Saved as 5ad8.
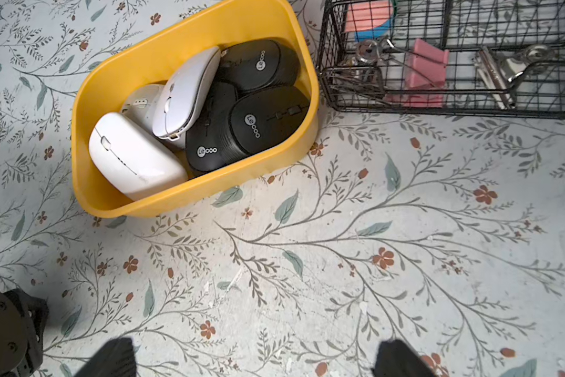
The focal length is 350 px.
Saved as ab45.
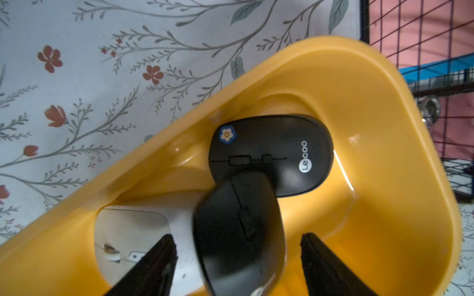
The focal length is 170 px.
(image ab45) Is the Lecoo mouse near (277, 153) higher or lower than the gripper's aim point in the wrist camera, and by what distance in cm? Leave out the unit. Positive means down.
-3.5

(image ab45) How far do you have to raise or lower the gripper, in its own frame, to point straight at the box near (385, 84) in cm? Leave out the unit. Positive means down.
-7.7

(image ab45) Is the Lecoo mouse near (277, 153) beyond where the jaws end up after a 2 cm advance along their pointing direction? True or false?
true

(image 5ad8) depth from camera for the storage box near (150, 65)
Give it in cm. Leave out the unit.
39.0

